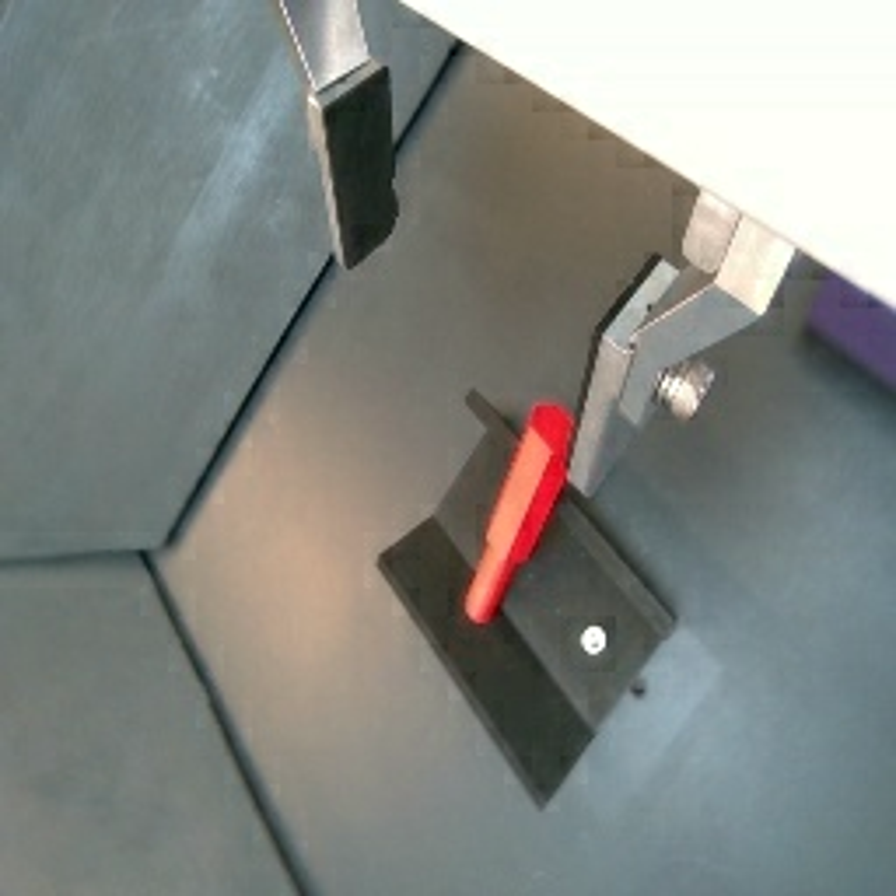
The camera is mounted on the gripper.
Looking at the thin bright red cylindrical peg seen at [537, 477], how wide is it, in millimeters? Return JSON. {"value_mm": 20}
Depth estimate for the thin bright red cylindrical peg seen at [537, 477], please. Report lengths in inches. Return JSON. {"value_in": 9}
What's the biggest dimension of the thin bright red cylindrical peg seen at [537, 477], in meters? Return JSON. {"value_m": 0.10}
